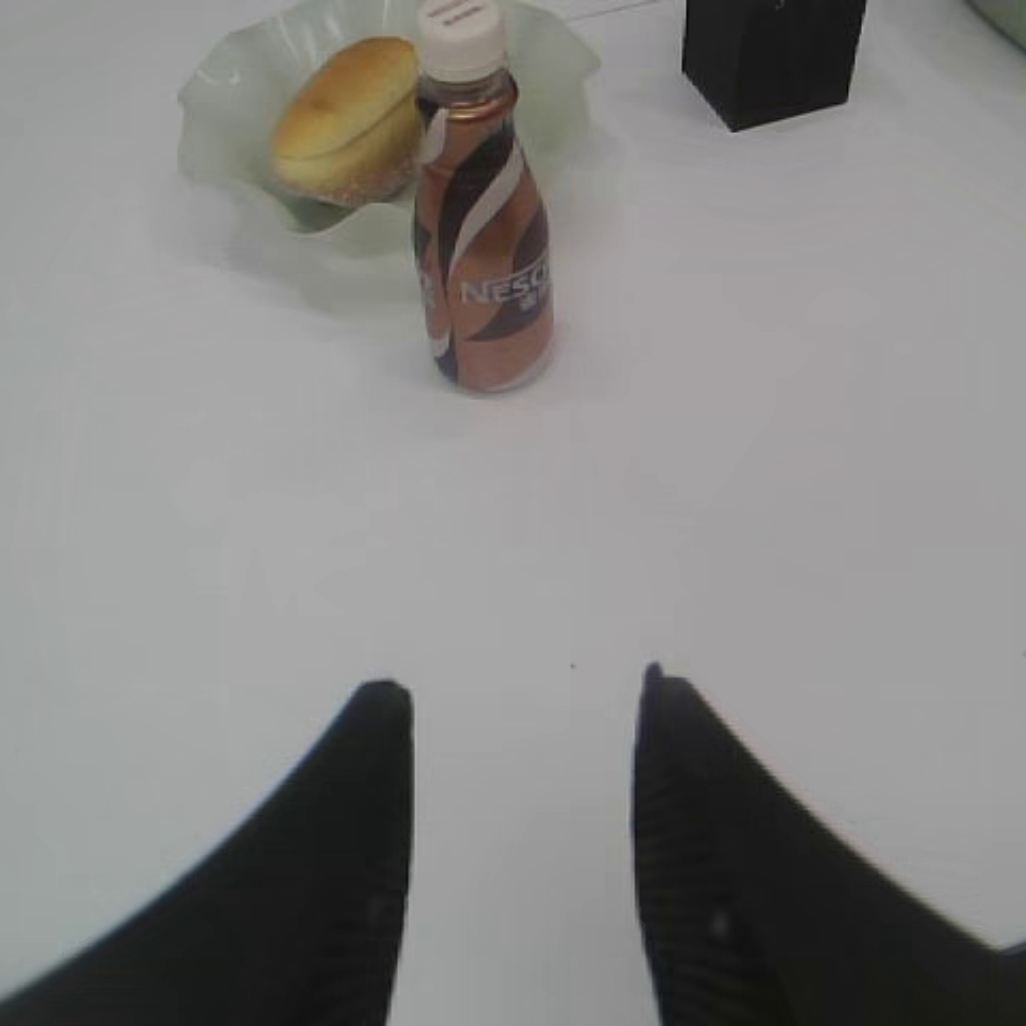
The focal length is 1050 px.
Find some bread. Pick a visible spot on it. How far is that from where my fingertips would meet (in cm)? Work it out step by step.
Where the fingertips would meet: at (523, 755), depth ≈ 12.0 cm
Bread: at (343, 148), depth ≈ 51.7 cm
Ahead = object depth - fingertip depth = 51.7 - 12.0 = 39.7 cm
Right of the fingertips ≈ -8.1 cm
Down from the fingertips ≈ -19.3 cm
Distance = √(ahead² + right² + down²) = √(39.7² + (-8.1)² + (-19.3)²) = 44.9 cm
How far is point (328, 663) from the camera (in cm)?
39.9
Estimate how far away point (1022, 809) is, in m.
0.349
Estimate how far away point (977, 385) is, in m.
0.463
